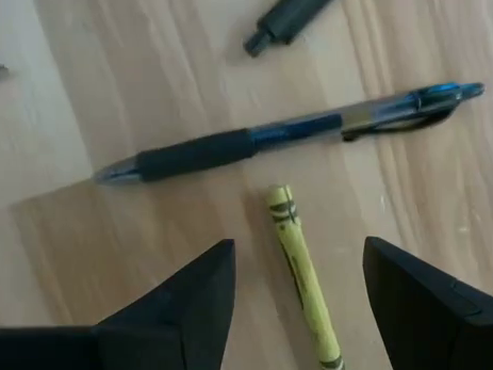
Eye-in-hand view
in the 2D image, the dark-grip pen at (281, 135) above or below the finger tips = above
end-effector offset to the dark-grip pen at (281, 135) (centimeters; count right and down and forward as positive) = [-0.5, -3.1, 2.6]
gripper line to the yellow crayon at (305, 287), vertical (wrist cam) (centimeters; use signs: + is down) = 2.0
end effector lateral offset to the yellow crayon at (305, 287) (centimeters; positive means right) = 0.3
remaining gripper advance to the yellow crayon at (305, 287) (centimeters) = 0.9
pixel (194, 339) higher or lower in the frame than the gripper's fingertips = lower
